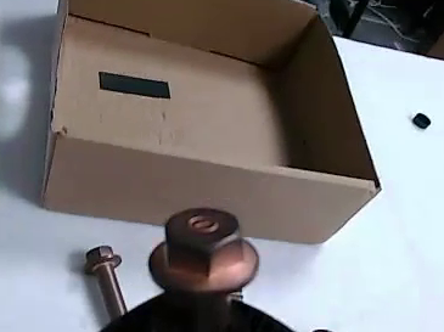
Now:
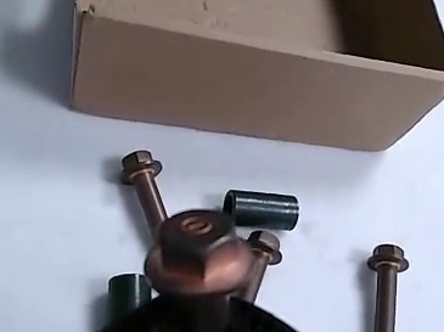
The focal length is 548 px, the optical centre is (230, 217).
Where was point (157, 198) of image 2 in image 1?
[116, 287]
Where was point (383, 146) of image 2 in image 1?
[321, 240]
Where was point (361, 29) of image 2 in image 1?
[301, 137]
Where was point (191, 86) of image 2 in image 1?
[149, 190]
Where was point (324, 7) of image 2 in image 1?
[268, 117]
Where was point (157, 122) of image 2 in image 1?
[118, 219]
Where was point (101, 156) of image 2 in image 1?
[67, 249]
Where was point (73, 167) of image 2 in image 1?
[41, 260]
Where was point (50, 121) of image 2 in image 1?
[22, 218]
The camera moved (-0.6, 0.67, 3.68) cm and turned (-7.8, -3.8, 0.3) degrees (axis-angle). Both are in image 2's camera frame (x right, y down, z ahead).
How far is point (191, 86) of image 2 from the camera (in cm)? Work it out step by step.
Same point in image 1: (149, 190)
Lens distortion: small
Without the rotation = (149, 190) rotated by (7.8, 3.8, -0.3) degrees = (185, 115)
Disparity in y = 115 - 86 = 29 px
Pixels from centre = 115 - 217 = -102 px
Depth = (focal length * move down - pixels from centre * move ahead) / disparity = (548 * 0.67 - (-102) * 3.68) / 29 = (367.16 - (-375.36)) / 29 = 742.52 / 29 = 25.6 cm
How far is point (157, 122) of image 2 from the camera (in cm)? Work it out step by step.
Same point in image 1: (118, 219)
Lens distortion: small
Without the rotation = (118, 219) rotated by (7.8, 3.8, -0.3) degrees = (154, 145)
Disparity in y = 145 - 122 = 23 px
Pixels from centre = 145 - 217 = -72 px
Depth = (focal length * move down - pixels from centre * move ahead) / disparity = (548 * 0.67 - (-72) * 3.68) / 23 = (367.16 - (-264.96)) / 23 = 632.12 / 23 = 27.5 cm
